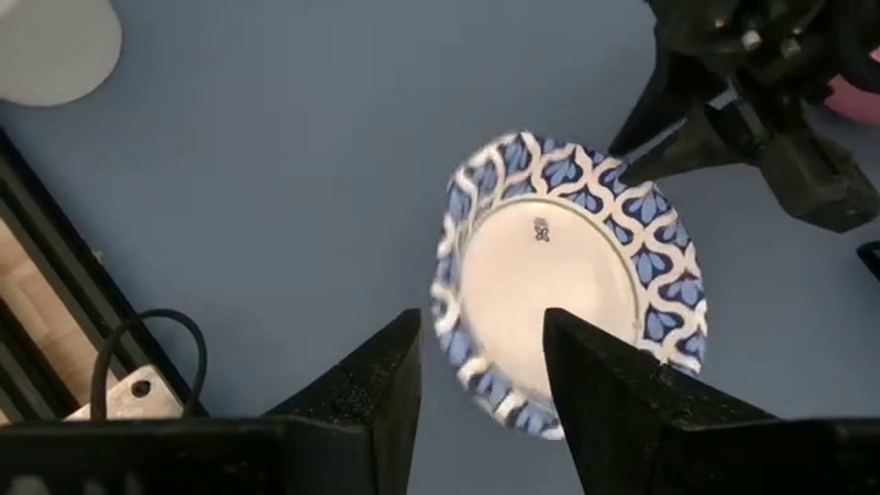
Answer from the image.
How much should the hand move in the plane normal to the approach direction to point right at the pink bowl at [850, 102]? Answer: 28.3 cm to the right / 4.7 cm up
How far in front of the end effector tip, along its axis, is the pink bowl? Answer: 24.1 cm
